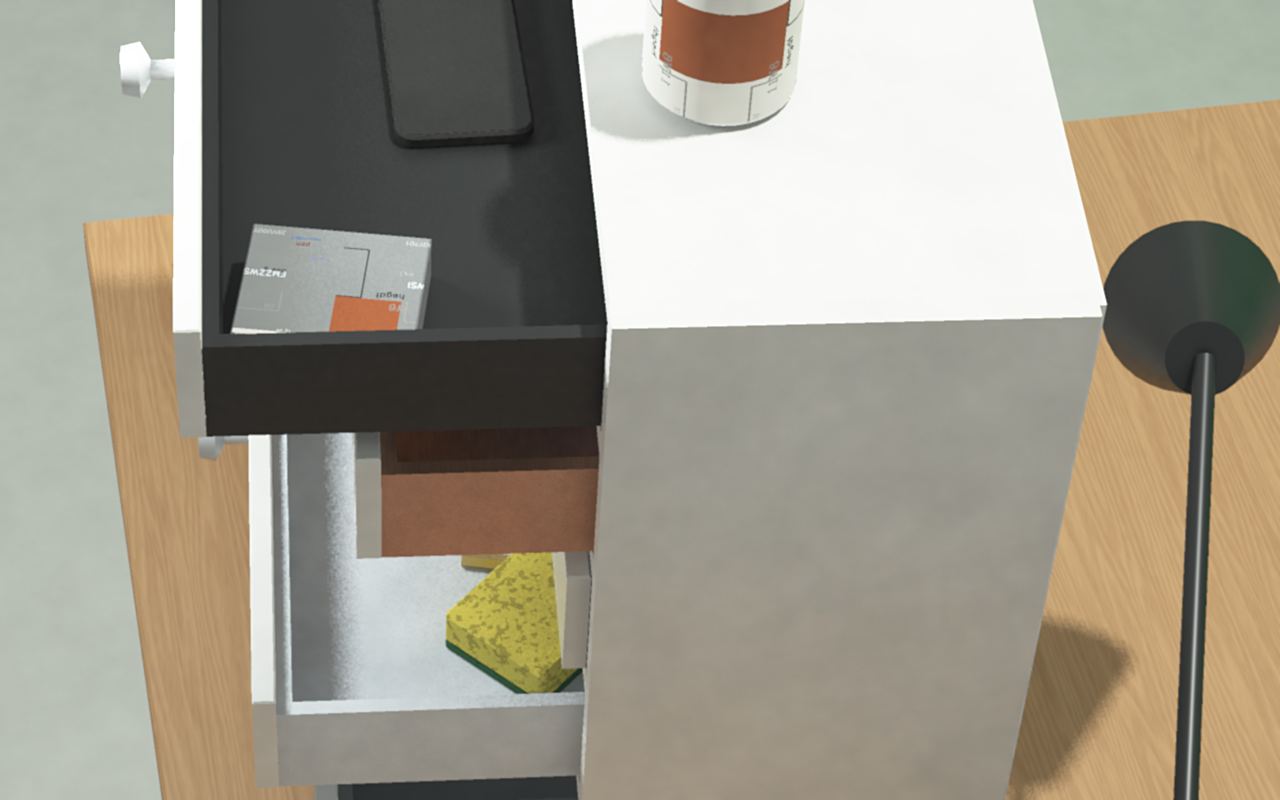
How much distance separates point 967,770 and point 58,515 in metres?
1.658

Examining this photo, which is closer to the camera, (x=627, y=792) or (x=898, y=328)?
(x=898, y=328)

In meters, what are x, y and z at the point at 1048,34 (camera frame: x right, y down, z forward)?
(0.447, -0.400, 3.881)

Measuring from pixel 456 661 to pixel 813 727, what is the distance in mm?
212

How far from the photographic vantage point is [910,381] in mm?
1621

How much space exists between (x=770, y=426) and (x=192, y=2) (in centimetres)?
36.5

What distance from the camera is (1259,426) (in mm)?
2198

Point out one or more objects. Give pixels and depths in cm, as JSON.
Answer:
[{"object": "box", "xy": [331, 281], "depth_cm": 167.7}]

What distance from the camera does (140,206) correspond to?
3.625 metres

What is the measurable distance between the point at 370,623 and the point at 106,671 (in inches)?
52.83

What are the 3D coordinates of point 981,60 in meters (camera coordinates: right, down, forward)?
(0.165, -0.164, 1.717)

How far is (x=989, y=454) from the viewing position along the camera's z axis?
1.662 m

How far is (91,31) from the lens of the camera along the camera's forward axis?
12.489ft

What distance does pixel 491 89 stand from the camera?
1.802 metres

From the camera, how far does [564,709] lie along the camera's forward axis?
1.815 meters

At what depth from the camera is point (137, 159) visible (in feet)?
12.050

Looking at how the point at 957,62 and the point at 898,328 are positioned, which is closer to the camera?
the point at 898,328
